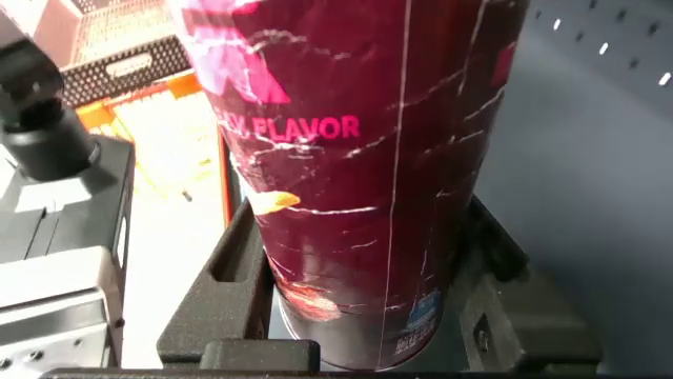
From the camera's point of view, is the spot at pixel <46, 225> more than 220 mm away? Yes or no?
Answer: Yes.
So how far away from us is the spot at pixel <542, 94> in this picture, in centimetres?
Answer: I'd say 28.5 cm.
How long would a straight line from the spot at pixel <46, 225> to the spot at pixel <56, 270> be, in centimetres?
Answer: About 6.2 cm.
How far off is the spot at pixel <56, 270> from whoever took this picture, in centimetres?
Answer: 31.6 cm.
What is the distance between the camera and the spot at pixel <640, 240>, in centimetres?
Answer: The camera is 19.1 cm from the spot at pixel <640, 240>.
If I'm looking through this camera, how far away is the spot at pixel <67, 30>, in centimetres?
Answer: I'd say 80.5 cm.
